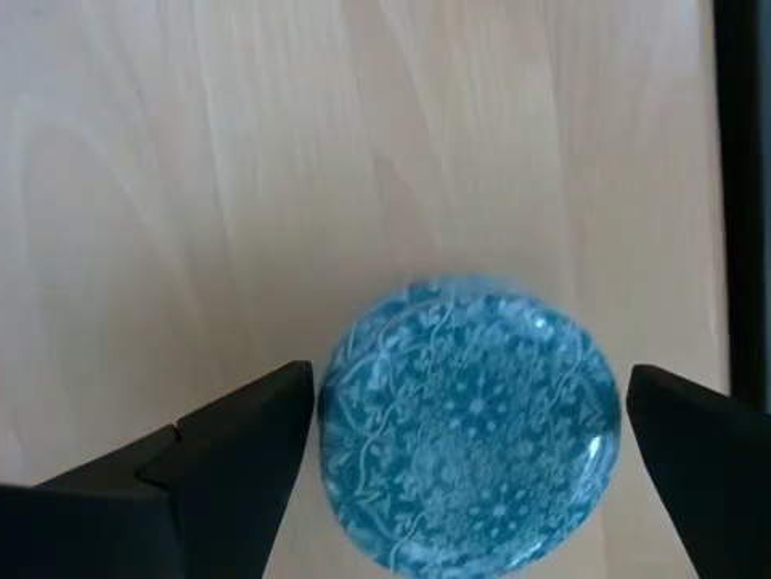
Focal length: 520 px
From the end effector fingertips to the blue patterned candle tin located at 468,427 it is 0.011 meters.
